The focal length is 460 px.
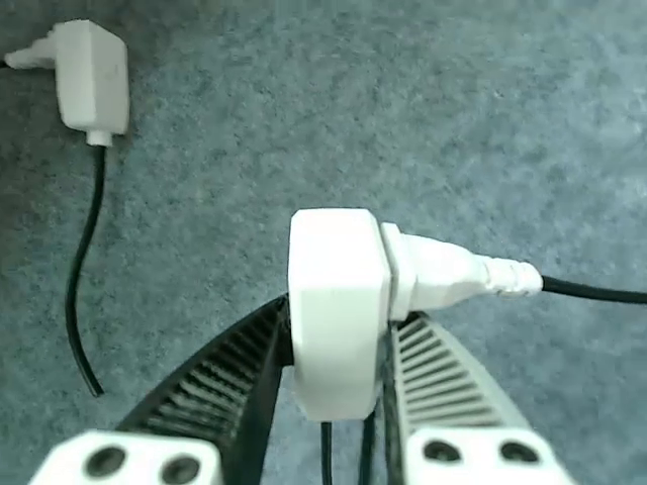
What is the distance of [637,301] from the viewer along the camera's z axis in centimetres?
19.5

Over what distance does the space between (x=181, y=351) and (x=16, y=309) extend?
0.337 feet

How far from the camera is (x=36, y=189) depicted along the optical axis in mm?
255

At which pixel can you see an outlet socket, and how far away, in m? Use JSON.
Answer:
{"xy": [337, 269], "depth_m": 0.107}

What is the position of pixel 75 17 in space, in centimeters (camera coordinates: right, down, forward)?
(-13.5, -12.3, 24.8)

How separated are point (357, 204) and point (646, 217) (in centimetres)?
12.4

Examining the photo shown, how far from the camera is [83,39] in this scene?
21.5 cm

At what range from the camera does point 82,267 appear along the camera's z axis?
0.799ft

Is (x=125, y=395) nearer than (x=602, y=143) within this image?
No

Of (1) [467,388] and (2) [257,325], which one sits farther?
(2) [257,325]

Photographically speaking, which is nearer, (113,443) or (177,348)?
(113,443)

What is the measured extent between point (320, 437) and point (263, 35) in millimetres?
199

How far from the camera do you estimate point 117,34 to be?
0.24m

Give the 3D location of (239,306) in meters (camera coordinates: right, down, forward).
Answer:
(-0.043, 0.032, 0.232)

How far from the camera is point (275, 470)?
0.754 ft

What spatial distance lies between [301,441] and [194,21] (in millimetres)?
218

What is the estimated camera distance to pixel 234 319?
0.23 meters

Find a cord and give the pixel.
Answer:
(595, 292)

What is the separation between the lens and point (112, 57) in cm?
22.6
